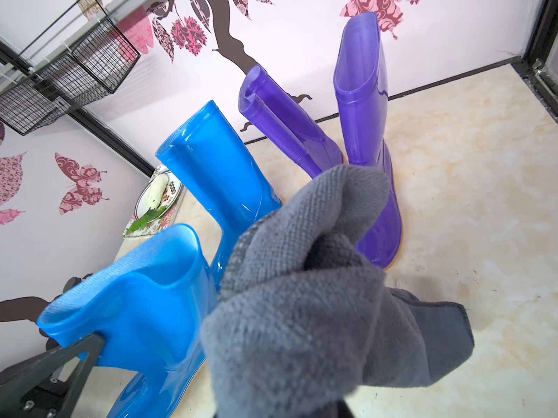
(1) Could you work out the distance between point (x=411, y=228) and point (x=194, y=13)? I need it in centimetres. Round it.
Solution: 65 centimetres
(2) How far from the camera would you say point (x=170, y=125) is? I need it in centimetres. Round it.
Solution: 81 centimetres
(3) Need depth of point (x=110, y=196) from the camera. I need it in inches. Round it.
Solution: 34 inches
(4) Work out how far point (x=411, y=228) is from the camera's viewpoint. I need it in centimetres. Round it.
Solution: 41 centimetres
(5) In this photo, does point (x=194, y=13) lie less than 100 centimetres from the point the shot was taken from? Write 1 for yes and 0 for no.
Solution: 1
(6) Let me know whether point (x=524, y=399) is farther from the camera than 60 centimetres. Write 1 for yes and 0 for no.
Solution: 0
